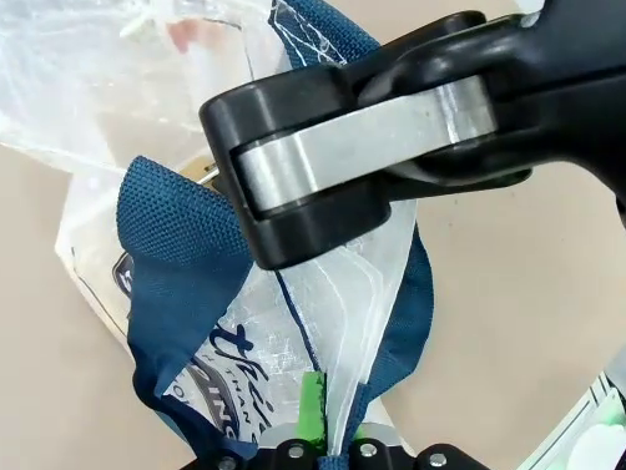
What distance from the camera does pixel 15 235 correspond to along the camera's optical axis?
0.338 metres

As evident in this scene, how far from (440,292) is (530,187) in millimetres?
182

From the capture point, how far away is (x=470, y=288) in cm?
44.0

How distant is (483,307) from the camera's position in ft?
1.442

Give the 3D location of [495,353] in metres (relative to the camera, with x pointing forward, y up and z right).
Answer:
(0.434, -0.122, 0.190)

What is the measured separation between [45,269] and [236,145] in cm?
35.2

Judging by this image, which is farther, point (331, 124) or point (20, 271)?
point (20, 271)

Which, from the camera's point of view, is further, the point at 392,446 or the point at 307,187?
the point at 392,446

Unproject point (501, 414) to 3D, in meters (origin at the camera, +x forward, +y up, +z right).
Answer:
(0.424, -0.189, 0.200)

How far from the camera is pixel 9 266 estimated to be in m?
0.331

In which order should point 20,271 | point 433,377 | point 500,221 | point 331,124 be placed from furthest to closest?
point 500,221, point 433,377, point 20,271, point 331,124

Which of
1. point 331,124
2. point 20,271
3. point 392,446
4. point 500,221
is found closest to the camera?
point 331,124

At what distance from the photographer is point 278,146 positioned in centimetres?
6.5

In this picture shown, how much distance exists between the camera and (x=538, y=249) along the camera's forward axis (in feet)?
1.554

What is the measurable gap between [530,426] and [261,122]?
49.9 cm

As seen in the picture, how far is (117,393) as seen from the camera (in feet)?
1.104

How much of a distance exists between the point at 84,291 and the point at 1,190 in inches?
4.98

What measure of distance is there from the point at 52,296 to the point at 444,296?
362 mm

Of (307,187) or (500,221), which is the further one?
(500,221)

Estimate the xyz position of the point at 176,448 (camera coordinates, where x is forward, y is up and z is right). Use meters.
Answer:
(0.339, -0.177, -0.117)

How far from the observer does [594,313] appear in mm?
485

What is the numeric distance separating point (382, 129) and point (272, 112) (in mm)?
16

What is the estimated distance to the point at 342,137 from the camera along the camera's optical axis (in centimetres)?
6.4
